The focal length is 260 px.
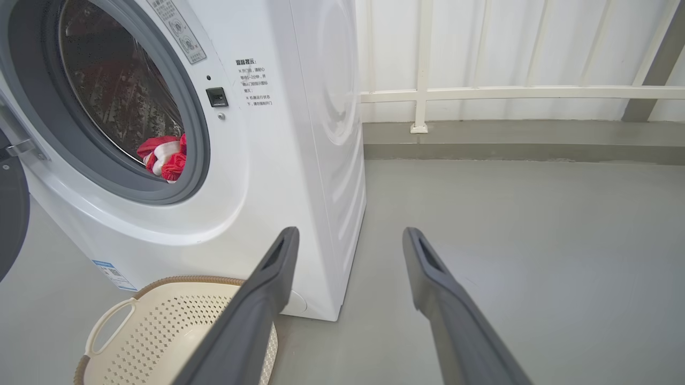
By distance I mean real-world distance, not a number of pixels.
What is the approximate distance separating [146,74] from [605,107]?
169.5 centimetres

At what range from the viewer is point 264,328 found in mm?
72

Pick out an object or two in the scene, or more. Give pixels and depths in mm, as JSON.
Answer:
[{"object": "white railing", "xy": [508, 92], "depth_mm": 1029}]

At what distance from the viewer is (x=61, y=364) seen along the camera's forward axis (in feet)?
1.82

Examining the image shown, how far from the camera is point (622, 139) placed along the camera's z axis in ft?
3.05

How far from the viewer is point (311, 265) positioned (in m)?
0.44

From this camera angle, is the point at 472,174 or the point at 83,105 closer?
the point at 83,105

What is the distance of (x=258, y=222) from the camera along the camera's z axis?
15.79 inches

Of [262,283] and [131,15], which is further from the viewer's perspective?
[131,15]

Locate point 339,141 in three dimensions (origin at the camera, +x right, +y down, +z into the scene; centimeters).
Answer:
(-0.3, -13.5, 48.9)

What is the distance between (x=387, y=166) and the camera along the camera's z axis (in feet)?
3.67

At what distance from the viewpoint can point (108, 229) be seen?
50.6 cm

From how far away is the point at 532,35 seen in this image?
926 mm

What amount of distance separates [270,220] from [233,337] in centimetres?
34.0

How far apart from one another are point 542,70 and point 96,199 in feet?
4.70

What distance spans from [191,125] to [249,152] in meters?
0.09

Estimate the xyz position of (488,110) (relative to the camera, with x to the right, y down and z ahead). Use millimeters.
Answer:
(678, -474, 1192)

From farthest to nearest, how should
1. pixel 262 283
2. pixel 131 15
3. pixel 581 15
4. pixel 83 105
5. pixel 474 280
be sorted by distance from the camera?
pixel 581 15
pixel 474 280
pixel 83 105
pixel 131 15
pixel 262 283
